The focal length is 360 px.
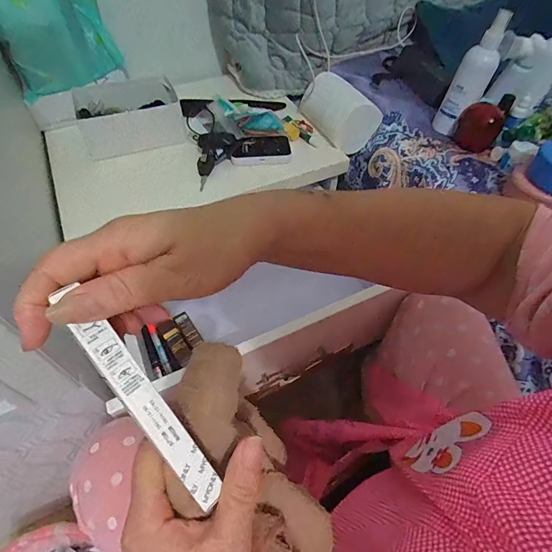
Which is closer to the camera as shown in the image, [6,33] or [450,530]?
[450,530]

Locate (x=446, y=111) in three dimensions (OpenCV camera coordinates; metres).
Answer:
(0.294, -0.285, 0.618)

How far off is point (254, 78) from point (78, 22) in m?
0.32

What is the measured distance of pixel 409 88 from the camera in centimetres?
69.3

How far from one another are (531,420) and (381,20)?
80.7 cm

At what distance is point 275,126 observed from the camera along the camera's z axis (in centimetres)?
62.8

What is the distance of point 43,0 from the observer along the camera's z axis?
57.2 cm

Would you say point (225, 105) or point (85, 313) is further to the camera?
point (225, 105)

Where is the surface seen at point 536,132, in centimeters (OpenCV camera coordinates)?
(41.2, -22.7, 56.4)

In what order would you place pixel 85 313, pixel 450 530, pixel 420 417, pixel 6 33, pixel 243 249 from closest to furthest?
pixel 85 313 → pixel 243 249 → pixel 450 530 → pixel 420 417 → pixel 6 33

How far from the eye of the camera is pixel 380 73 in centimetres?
72.0

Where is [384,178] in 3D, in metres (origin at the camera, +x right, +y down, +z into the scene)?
(0.190, -0.171, 0.626)

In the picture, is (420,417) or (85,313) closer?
(85,313)

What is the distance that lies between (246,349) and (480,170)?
0.46m

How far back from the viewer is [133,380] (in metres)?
0.18

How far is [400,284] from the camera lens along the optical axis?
27.7cm

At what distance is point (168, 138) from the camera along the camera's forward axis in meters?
0.62

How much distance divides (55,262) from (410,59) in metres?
0.83

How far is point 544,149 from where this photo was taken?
500mm

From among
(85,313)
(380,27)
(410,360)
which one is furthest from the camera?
(380,27)

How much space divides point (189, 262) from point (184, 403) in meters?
0.09

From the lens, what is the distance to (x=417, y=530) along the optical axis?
23.0 cm

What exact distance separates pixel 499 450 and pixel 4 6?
2.744ft
